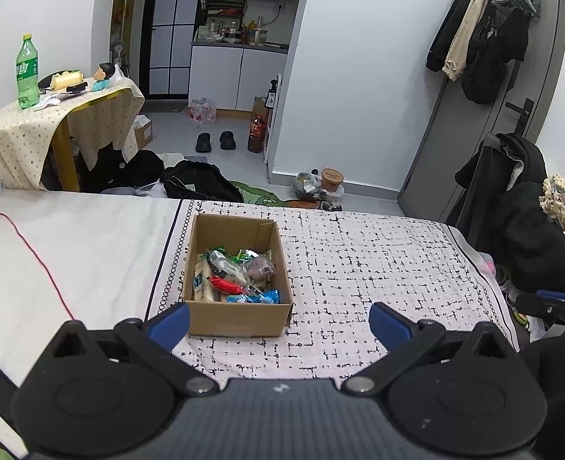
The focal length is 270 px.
1. Is the spot at <231, 315> nearer to the camera than the spot at <148, 343>, or the other way round?
A) the spot at <231, 315>
B) the spot at <148, 343>
B
2. What is the direct line distance between the spot at <231, 315> and the spot at <148, 343>?
A) 16.0 cm
B) 30.7 cm
C) 8.3 cm
B
3. Which is farther away in this picture, the spot at <492, 335> or the spot at <419, 327>?
A) the spot at <492, 335>
B) the spot at <419, 327>
B
4. What's the depth of the spot at <298, 122> in this frame?
A) 33.8 cm
B) 148.5 cm
C) 70.8 cm
D) 311.2 cm
B
5. What's the depth to the spot at <327, 110>?
A) 97.8 cm
B) 144.5 cm
B
6. Camera distance of the spot at <235, 32>?
A) 126.7 cm
B) 210.8 cm
B
